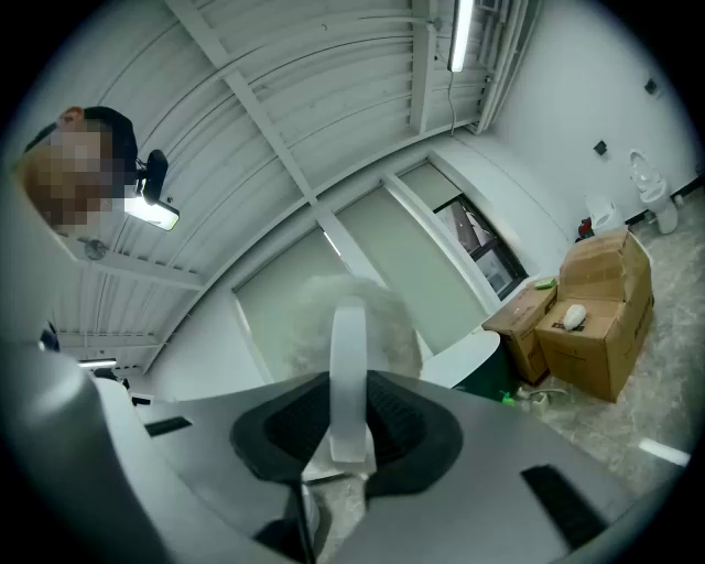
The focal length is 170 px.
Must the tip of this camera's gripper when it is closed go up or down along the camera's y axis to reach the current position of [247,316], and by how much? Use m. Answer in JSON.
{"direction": "down", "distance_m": 0.329}

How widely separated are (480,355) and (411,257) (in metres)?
1.15

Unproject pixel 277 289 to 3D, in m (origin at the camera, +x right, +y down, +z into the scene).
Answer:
(-0.888, 0.039, 1.847)

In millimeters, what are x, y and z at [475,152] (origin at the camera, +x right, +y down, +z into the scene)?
(1699, -1856, 1634)

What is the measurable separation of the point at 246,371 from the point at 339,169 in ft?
8.19

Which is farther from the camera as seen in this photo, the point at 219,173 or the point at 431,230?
the point at 431,230

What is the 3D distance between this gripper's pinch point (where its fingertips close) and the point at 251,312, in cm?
214.9

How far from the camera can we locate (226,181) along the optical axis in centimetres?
111.9

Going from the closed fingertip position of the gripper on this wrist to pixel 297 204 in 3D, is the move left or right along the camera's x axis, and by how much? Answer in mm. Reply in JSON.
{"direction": "left", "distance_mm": 592}

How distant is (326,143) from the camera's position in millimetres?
1388

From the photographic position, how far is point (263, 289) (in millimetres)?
1871

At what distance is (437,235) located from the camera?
1.63m

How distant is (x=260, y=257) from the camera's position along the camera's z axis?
5.865 ft

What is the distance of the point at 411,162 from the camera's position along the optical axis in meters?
1.84

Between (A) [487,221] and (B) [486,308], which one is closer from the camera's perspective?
(B) [486,308]

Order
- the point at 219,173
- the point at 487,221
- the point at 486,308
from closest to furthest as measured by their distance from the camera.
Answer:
the point at 219,173 → the point at 486,308 → the point at 487,221

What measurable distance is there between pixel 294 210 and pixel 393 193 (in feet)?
3.96

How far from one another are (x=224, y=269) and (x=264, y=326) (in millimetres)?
843

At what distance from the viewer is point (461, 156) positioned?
5.410 feet

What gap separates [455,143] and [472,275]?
76.03 inches

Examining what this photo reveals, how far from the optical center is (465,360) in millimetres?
1224

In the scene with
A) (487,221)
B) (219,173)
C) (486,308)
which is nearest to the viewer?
(219,173)

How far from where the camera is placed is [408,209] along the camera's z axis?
1.80 metres

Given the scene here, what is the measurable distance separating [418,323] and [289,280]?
148.4 centimetres

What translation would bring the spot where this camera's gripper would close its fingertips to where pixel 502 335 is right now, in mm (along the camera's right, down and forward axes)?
(1064, 297, 811)

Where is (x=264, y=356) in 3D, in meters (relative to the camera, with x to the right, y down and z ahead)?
(-1.032, 0.826, 1.736)
